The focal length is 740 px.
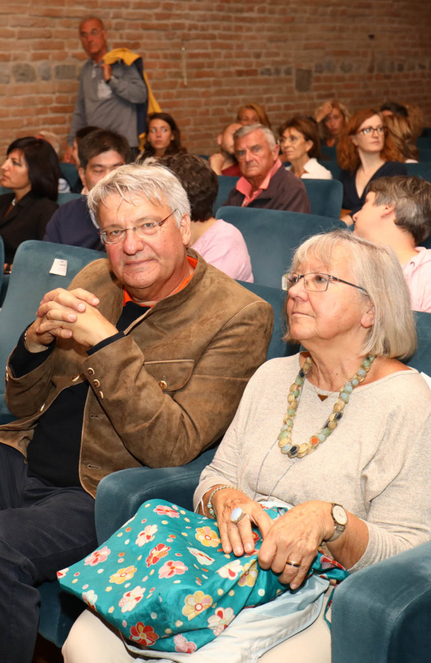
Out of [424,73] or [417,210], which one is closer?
[417,210]

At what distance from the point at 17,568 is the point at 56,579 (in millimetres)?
110

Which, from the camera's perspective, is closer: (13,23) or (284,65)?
(13,23)

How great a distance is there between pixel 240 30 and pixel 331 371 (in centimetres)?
696

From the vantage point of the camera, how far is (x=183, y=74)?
24.0ft

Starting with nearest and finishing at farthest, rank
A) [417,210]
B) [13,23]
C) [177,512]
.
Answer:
[177,512] → [417,210] → [13,23]

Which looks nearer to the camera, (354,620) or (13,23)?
(354,620)

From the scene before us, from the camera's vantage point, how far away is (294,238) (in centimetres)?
288

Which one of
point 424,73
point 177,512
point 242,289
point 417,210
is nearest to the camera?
point 177,512

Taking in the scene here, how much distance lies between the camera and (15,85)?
6.13 metres

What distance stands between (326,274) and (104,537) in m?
0.75

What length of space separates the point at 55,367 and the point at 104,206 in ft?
1.53

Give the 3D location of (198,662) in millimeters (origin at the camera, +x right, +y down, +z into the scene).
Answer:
(-29, 558, 1252)

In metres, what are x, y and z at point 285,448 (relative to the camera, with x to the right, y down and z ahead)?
(0.15, 0.25, 1.57)

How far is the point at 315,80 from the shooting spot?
8.80m

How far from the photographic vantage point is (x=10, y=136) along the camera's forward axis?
6.14 metres

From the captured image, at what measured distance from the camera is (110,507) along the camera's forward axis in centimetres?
159

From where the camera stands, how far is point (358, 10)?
9.11m

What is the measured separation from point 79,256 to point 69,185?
2656 mm

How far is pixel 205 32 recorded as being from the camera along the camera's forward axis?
743cm

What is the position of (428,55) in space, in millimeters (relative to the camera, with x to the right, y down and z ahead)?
(2969, -3860, 10375)

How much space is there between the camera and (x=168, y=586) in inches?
49.6

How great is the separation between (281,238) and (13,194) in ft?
6.82
